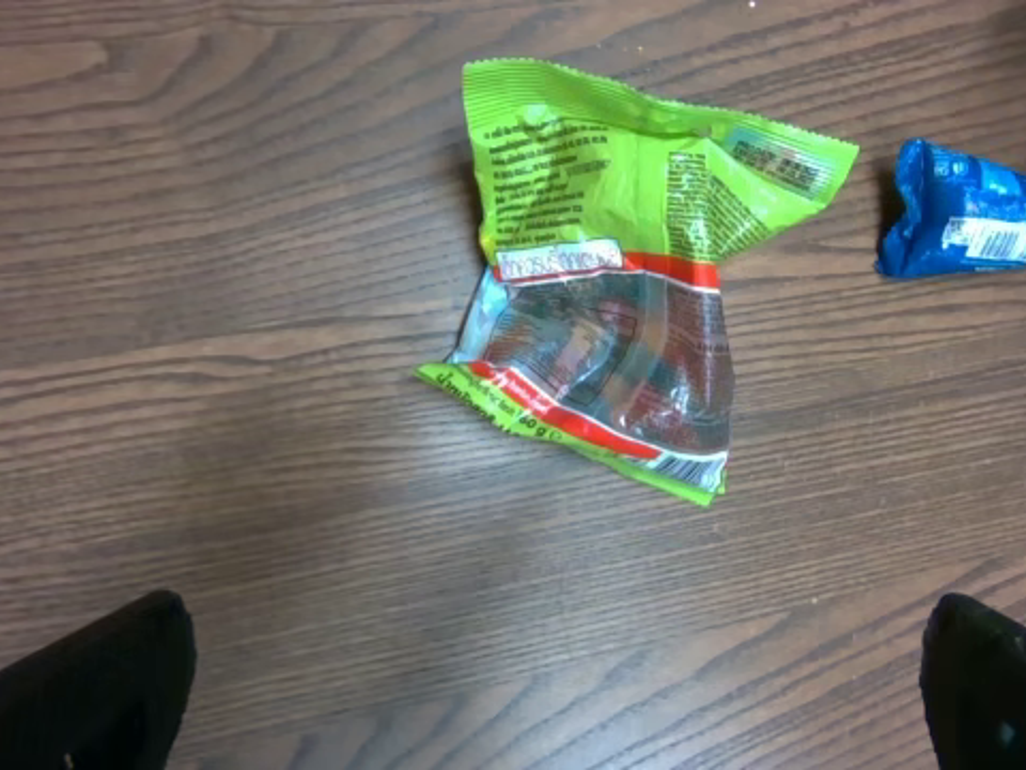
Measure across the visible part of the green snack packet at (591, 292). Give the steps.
Physical size ~ 12.9 cm
Endpoints: (537, 437), (665, 99)
Size in the image = sqrt((665 - 537)**2 + (437 - 99)**2) = 361 px
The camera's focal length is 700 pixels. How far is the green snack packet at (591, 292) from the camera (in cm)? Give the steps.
Depth = focal length * physical size / size in the image = 700 * 12.9 / 361 = 25.0 cm
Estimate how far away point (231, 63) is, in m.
0.278
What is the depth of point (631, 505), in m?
0.302
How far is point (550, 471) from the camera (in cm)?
29.6
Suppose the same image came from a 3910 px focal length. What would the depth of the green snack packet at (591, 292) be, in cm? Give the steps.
Depth = focal length * physical size / size in the image = 3910 * 12.9 / 361 = 139.7 cm
